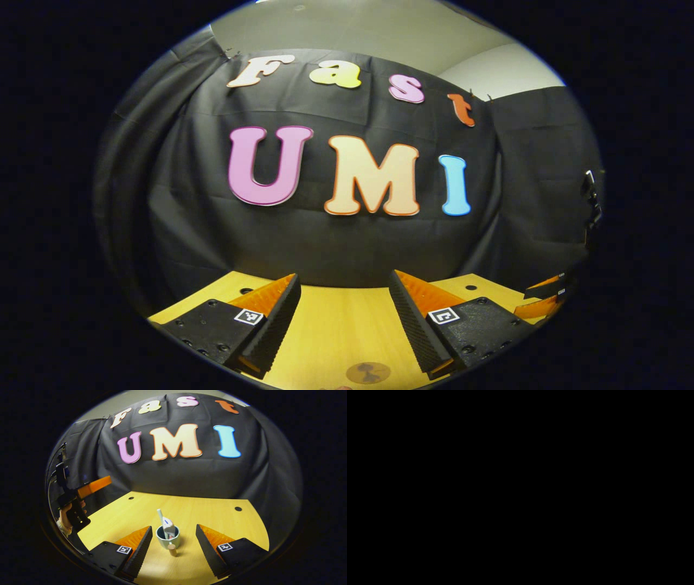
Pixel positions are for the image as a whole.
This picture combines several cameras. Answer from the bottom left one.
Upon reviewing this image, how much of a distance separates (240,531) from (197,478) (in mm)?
468

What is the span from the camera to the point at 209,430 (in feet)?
1.33

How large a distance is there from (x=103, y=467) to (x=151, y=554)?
41.57 inches

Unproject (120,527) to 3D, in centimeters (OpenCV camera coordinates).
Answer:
(-28.2, 22.3, 34.8)

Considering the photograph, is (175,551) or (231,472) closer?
(175,551)

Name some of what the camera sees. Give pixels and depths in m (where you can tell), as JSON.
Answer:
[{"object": "toothpaste", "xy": [168, 526]}, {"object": "bench", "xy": [216, 517], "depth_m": 0.390}, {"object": "toothbrush", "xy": [161, 517]}, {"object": "cup", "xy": [168, 537]}]

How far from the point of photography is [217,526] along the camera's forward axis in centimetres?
32.9

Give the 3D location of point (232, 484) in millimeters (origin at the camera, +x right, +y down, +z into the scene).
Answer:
(419, -44, 517)

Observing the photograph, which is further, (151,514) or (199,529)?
(151,514)

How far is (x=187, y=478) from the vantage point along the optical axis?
605mm

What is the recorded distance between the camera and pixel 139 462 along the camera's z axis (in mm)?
640

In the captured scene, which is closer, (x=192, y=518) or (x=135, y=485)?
(x=192, y=518)

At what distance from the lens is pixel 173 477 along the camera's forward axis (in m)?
0.63

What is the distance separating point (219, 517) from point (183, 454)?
19.22 inches

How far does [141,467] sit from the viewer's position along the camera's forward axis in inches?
25.93

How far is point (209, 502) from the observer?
1.824 feet

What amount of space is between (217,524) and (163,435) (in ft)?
2.28

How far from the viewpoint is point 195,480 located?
59.8 cm
